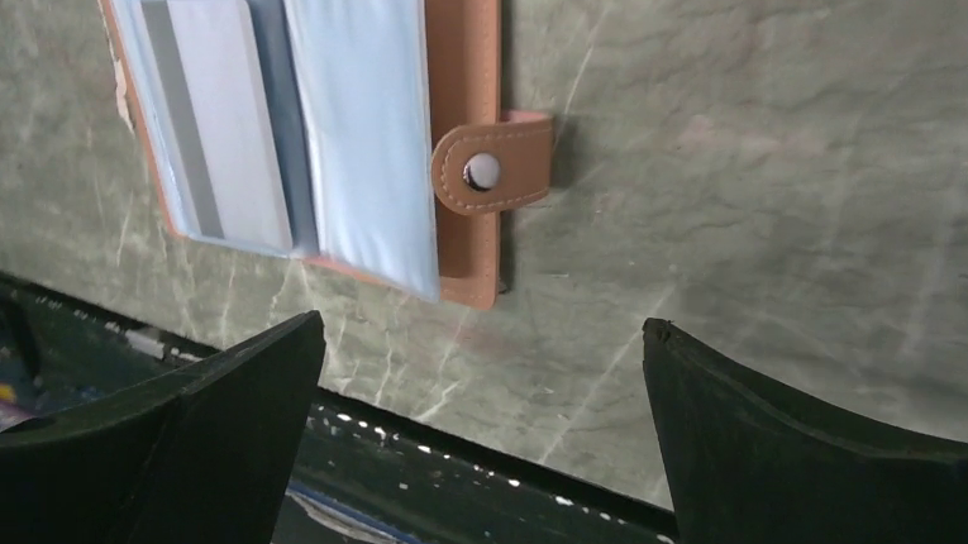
### Is the open wallet at pixel (x=471, y=32) located up or down from the grey card at pixel (x=214, y=119), as seen in the picture?
up

### which way should the gripper go, right or left, to give the grey card at pixel (x=214, y=119) more room?
right

### Consider the grey card at pixel (x=214, y=119). Is the open wallet at pixel (x=471, y=32) to its right or its left in the image?
right

